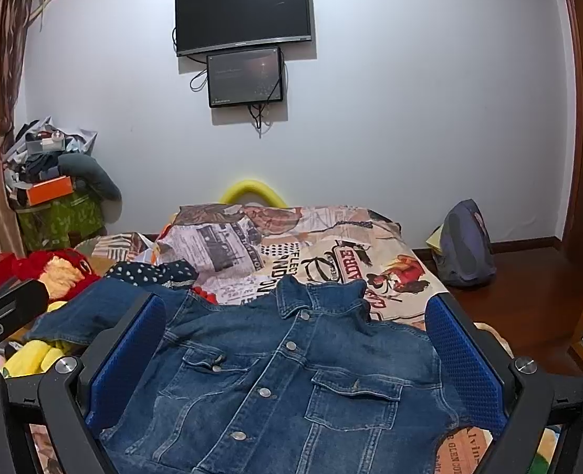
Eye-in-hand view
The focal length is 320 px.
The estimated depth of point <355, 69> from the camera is 1.504 metres.
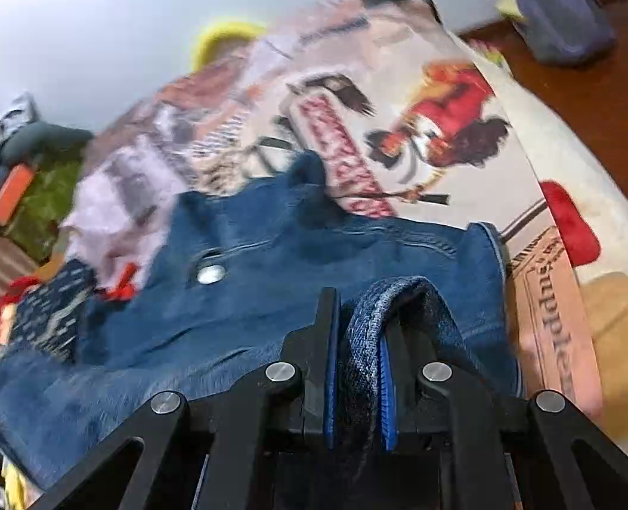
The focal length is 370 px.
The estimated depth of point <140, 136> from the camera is 0.623 metres.
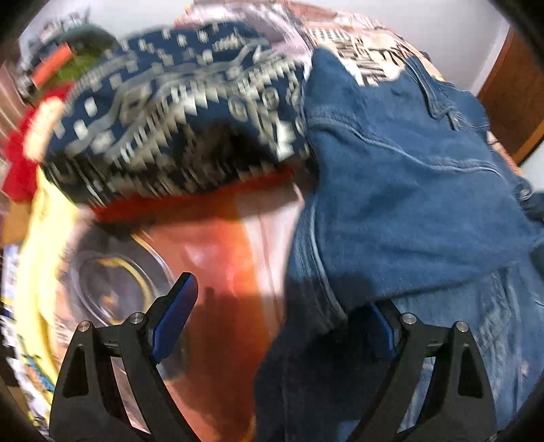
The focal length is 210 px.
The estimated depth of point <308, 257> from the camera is 0.110 metres.
